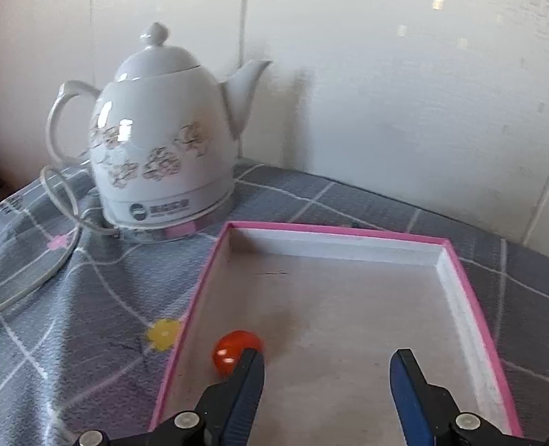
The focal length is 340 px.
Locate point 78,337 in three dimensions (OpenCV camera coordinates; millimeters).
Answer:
(-132, 68, 183)

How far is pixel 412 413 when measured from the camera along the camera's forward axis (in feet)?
0.25

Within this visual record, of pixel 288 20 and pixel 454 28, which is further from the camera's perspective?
pixel 288 20

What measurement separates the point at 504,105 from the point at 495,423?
0.972ft

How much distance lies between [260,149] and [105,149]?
0.772 ft

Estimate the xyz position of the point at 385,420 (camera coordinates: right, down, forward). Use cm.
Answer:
(6.1, 11.3, 16.0)

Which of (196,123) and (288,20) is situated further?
(288,20)

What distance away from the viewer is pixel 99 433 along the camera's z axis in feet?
0.21

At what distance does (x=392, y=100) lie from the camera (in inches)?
13.18

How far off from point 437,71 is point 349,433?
1.100 ft

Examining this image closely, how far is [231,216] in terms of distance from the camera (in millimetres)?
348

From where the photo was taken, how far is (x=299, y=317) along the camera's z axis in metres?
0.23

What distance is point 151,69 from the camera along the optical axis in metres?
0.27

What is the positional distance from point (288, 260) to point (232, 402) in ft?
0.66

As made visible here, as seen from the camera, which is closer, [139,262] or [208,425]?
[208,425]

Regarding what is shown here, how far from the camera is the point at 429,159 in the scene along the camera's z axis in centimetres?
34.1

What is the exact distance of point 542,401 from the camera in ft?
0.50

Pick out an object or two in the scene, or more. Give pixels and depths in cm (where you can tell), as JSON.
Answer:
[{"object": "table", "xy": [72, 346], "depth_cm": 17.3}, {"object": "red tomato", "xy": [232, 348]}, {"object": "white floral kettle", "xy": [158, 149], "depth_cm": 26.9}, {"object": "shallow pink-rimmed tray", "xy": [469, 307], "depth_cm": 19.9}]
